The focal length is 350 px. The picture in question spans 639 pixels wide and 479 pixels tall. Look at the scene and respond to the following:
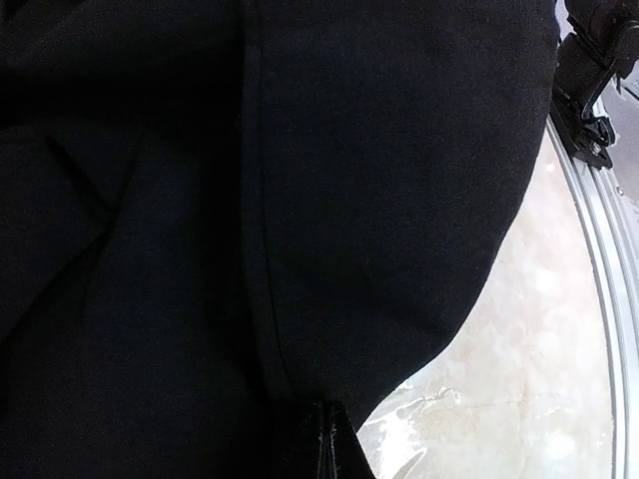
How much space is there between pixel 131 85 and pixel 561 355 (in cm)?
23.9

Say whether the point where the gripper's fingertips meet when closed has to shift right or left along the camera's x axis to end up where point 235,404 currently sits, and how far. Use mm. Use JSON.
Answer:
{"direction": "left", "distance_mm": 29}

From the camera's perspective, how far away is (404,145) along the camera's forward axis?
91 millimetres

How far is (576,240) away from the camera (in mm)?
202

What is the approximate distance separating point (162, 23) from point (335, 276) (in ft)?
0.301

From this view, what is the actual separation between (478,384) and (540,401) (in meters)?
0.044

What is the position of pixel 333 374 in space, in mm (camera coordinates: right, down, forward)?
(4, 39, 97)

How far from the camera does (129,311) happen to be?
0.106 m

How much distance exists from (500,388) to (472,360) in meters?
0.022

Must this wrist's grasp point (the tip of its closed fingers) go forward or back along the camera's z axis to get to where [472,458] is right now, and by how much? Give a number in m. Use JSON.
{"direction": "forward", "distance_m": 0.030}

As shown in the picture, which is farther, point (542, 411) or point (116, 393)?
point (542, 411)

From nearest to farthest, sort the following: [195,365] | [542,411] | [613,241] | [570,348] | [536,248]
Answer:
[195,365] → [542,411] → [570,348] → [536,248] → [613,241]

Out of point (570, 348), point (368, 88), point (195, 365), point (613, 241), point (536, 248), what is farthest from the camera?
point (613, 241)

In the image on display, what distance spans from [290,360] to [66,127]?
12.0cm

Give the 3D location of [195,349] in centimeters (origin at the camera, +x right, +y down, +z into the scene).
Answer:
(-4.1, 3.6, 10.7)

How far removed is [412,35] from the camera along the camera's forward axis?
8.2 centimetres

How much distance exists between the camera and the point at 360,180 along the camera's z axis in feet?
0.302

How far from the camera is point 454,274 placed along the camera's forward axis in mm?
103

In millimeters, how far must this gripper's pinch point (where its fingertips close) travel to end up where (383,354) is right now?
26

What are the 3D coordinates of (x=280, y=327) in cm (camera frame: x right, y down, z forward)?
(-1.1, 2.4, 9.5)

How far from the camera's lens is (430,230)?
0.318 feet

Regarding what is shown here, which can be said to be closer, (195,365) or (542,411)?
(195,365)

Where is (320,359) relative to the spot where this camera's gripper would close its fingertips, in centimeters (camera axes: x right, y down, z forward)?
(-0.1, -1.7, 0.2)

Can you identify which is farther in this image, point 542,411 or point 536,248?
point 536,248

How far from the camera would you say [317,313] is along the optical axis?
97 millimetres

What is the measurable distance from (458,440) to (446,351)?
0.134 ft

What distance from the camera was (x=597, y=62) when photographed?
0.226 meters
